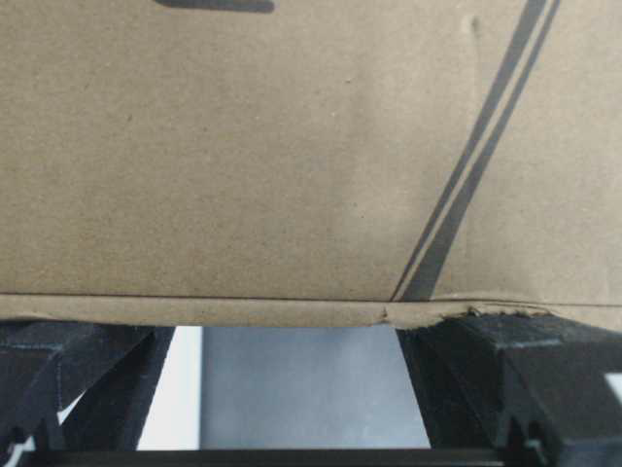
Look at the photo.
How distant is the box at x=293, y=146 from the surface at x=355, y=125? around 1.2 centimetres
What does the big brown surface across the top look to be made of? It looks like cardboard.
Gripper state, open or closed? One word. Open
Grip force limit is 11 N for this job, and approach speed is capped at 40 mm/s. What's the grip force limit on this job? The grip force limit is 11 N.
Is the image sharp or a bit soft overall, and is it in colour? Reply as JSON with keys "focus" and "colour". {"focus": "a bit soft", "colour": true}
